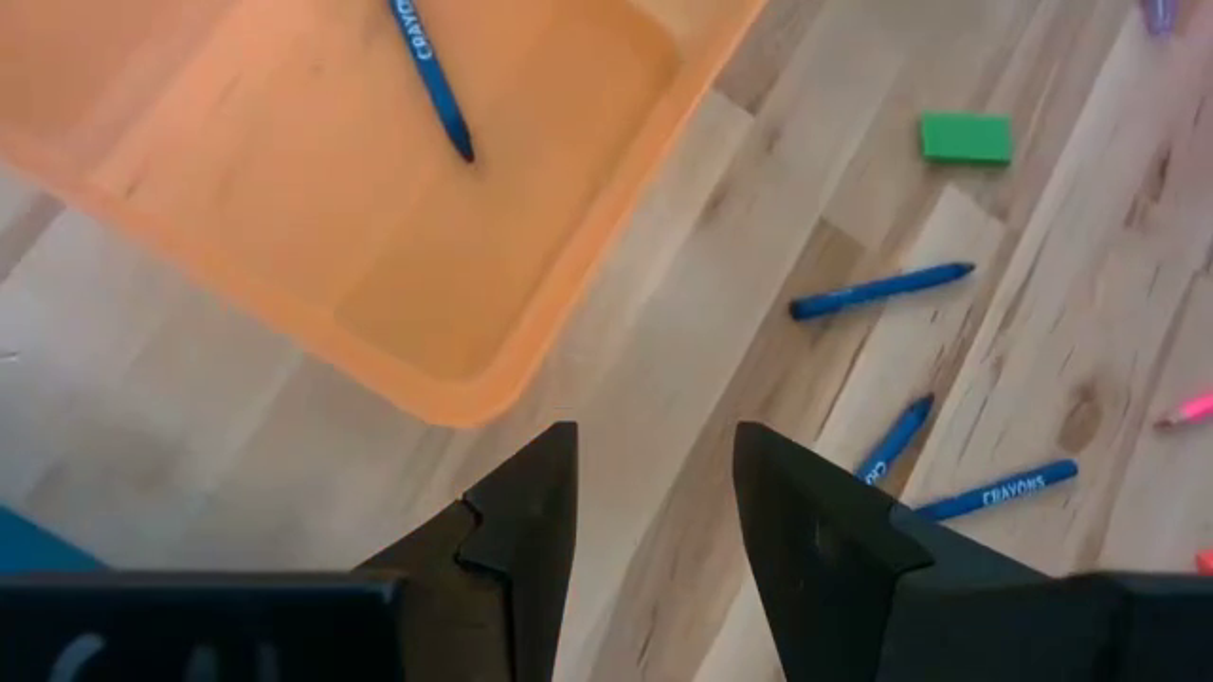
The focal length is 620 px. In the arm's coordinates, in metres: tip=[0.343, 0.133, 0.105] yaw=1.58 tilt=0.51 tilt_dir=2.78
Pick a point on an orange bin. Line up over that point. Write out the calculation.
Orange bin: pixel (342, 209)
Going straight down, the gripper lands at: (574, 440)
Error right in the image: about -0.083 m
Error up in the image: about 0.081 m
Image right, in the arm's axes = (cos(yaw), sin(yaw)) = (cos(1.58), sin(1.58)) = (-0.009, 1.000)
Image up, in the arm's axes = (-sin(yaw), cos(yaw)) = (-1.000, -0.009)
Move = error right * image right + error up * image up = -0.083 * (-0.009, 1.000) + 0.081 * (-1.000, -0.009) = (-0.080, -0.084) m
Target = tip + move = (0.343, 0.133) + (-0.080, -0.084) = (0.263, 0.049) m
Length of the move = sqrt((-0.080)^2 + (-0.084)^2) = 0.116 m
Already lined up (within 0.02 m)? 0.116 >= 0.02, so no
